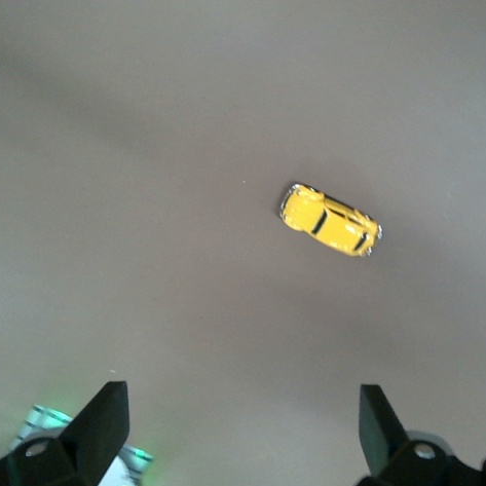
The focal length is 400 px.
What direction, left or right, puts the gripper in line with the yellow beetle car?
[a] left
[b] right
[b] right
How far in front of the end effector tip, along its axis, is the yellow beetle car?
[a] 48.6 cm
[b] 7.4 cm
[c] 26.0 cm
[d] 13.9 cm
[c] 26.0 cm
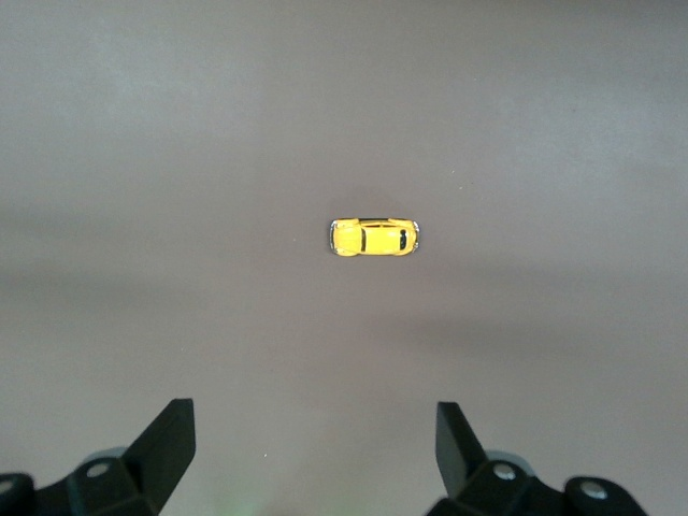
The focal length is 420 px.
What direction, left or right, puts the gripper in line with the yellow beetle car?
[a] left
[b] right
[b] right
How far in front of the end effector tip, along its axis, is the yellow beetle car?
[a] 22.6 cm
[b] 35.4 cm
[b] 35.4 cm
